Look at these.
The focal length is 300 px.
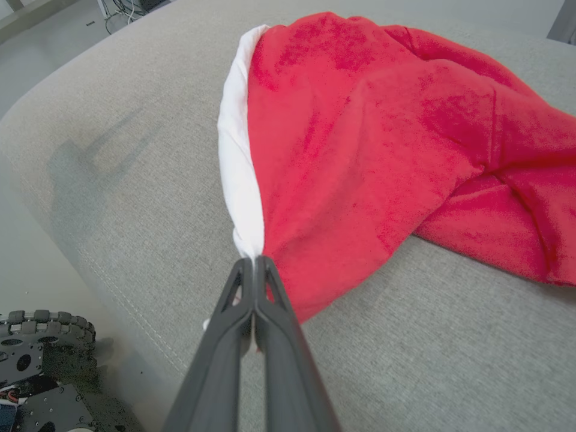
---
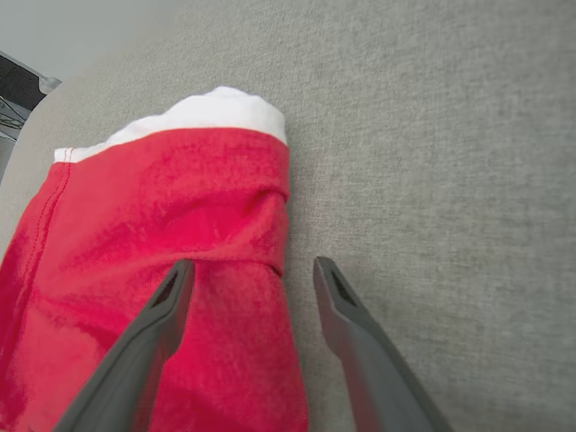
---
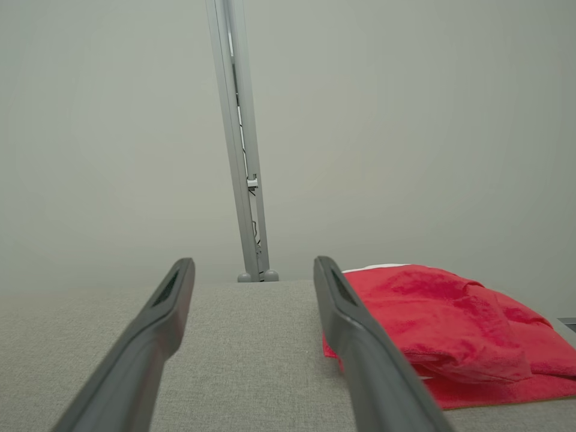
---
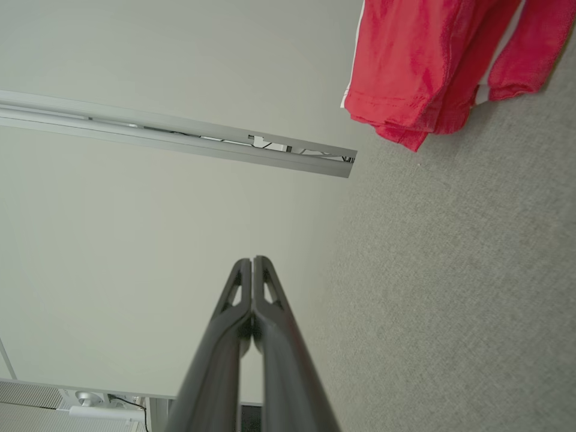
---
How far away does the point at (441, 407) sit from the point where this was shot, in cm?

17.5

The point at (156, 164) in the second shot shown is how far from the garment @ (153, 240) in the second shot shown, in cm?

3.3

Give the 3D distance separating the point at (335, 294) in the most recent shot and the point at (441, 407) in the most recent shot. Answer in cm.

19.3

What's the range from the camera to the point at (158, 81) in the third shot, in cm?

68.2

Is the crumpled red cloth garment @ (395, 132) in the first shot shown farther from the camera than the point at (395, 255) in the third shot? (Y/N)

N

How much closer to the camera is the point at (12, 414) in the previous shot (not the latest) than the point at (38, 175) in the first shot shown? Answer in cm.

9.1

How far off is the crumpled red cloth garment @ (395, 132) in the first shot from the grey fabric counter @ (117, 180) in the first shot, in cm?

26.6

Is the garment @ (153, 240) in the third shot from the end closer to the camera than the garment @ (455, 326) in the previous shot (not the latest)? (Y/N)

Y

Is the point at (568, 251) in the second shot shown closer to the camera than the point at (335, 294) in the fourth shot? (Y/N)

Y

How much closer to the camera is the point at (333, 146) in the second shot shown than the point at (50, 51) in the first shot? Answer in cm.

132.5

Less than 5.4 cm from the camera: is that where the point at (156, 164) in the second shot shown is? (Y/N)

N

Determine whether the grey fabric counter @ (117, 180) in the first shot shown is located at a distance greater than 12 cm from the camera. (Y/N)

Y

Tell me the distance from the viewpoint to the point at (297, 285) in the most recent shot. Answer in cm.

87.3

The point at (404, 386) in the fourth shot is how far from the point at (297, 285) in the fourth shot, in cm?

67.4

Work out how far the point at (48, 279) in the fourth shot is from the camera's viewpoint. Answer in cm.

80.8

